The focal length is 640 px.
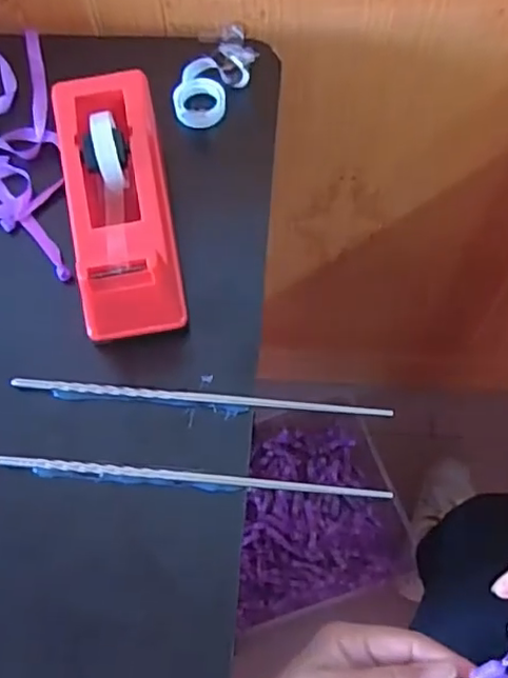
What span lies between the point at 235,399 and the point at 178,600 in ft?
0.386

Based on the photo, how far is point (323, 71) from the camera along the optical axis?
1.929 ft

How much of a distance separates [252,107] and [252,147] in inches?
1.30

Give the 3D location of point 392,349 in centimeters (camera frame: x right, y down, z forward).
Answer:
(22.2, 2.1, 105.3)

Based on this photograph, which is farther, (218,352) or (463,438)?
(463,438)

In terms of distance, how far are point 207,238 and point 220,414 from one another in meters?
0.134

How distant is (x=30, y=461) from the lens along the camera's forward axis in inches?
13.97

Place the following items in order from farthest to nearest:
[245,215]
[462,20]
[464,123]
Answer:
[464,123]
[462,20]
[245,215]

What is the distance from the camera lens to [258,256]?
433 millimetres

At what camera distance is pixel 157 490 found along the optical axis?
351mm

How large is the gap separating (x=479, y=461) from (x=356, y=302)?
400 millimetres

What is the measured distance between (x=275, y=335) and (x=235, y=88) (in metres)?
0.553

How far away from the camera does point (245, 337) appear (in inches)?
15.75

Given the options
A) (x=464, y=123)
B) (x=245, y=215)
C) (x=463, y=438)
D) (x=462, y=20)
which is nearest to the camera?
(x=245, y=215)

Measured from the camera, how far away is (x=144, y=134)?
0.385 meters

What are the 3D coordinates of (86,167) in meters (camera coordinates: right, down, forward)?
(-0.098, -0.098, 0.378)

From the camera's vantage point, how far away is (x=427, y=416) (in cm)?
117.6

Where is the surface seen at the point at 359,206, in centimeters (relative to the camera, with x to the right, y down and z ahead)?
(11.7, -14.4, 74.4)

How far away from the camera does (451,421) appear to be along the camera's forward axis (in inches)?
46.13

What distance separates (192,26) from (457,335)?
64.2 centimetres

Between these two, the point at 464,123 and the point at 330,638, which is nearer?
the point at 330,638

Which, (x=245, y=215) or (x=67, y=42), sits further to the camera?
(x=67, y=42)

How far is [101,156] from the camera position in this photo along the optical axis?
1.208 feet
